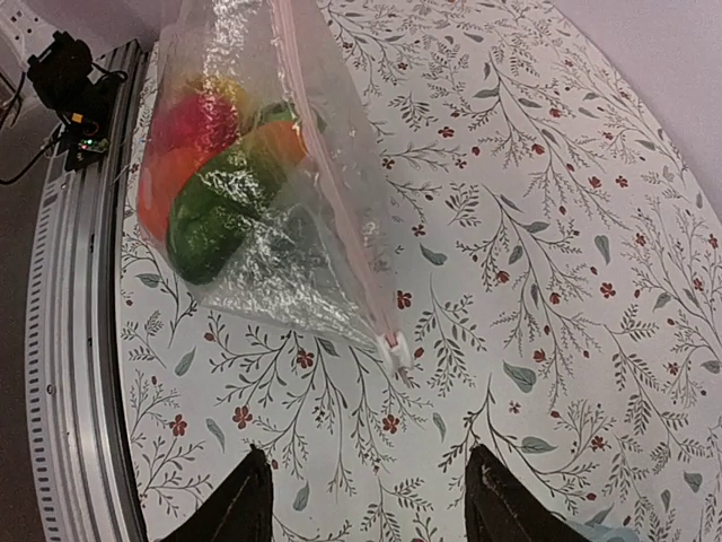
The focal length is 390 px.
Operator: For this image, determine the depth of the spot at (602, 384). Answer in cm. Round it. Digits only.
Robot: 28
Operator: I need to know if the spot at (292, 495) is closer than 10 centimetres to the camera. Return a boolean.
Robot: false
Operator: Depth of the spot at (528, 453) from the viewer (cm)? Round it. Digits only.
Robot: 27
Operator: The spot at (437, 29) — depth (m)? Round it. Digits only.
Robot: 0.48
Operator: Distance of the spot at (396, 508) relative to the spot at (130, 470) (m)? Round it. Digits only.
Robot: 0.25
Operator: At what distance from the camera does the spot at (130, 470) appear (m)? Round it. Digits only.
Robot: 0.28
